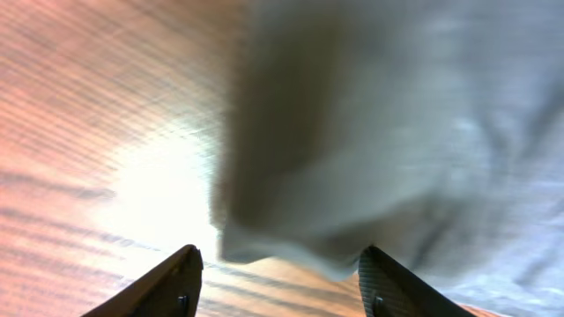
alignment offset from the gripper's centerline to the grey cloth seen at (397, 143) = Right by 3.9 cm and up by 3.6 cm
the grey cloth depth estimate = 9.5 cm
